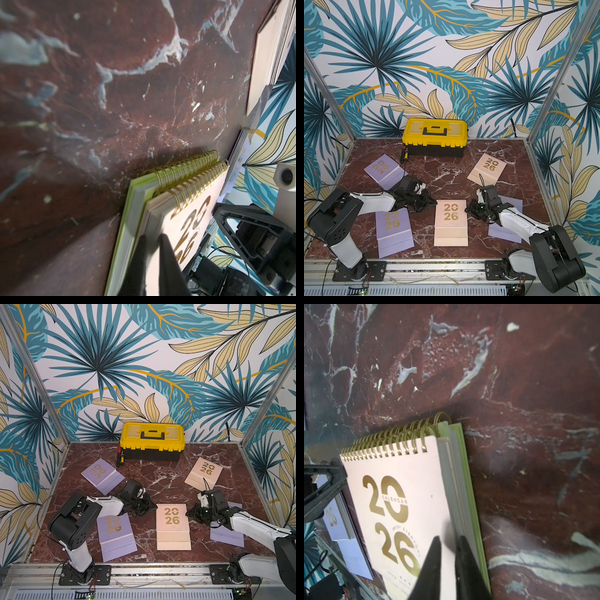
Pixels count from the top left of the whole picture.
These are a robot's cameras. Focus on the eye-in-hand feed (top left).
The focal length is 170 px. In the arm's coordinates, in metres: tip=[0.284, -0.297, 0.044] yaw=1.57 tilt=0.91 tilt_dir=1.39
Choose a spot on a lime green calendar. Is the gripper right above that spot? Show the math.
Lime green calendar: pixel (127, 230)
Where the gripper would land: (136, 226)
Gap right in the picture ~ -0.005 m
Gap up in the picture ~ -0.002 m
Picture right, in the arm's axes = (cos(yaw), sin(yaw)) = (cos(1.57), sin(1.57)) = (0.001, 1.000)
Picture up, in the arm's axes = (-sin(yaw), cos(yaw)) = (-1.000, 0.001)
Move = gap right * picture right + gap up * picture up = -0.005 * (0.001, 1.000) + (-0.002) * (-1.000, 0.001) = (0.002, -0.005) m
Goal = tip + move = (0.284, -0.297) + (0.002, -0.005) = (0.286, -0.302) m
Length of the move = sqrt(0.002**2 + (-0.005)**2) = 0.005 m
Lined up (within 0.02 m)? 0.005 < 0.02, so yes
